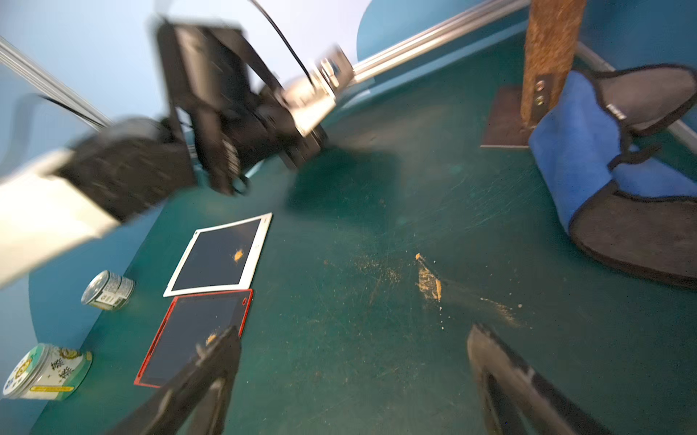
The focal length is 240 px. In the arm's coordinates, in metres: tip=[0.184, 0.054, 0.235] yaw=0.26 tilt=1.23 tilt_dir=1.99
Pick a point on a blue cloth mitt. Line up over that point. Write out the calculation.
Blue cloth mitt: at (577, 150)
Where the gripper would land: (443, 405)
Error right in the picture ≈ 0.194 m
Error up in the picture ≈ 0.186 m
Picture right, in the arm's axes = (cos(yaw), sin(yaw)) = (cos(0.26), sin(0.26)) = (0.966, 0.257)
Picture up, in the arm's axes = (-sin(yaw), cos(yaw)) = (-0.257, 0.966)
Move = error right × picture right + error up × picture up = 0.194 × (0.966, 0.257) + 0.186 × (-0.257, 0.966) = (0.140, 0.230) m
Target = tip + move = (0.184, 0.054) + (0.140, 0.230) = (0.324, 0.284) m
Length of the move = √(0.140² + 0.230²) = 0.269 m
Lined up already (within 0.02 m)? 0.269 ≥ 0.02, so no
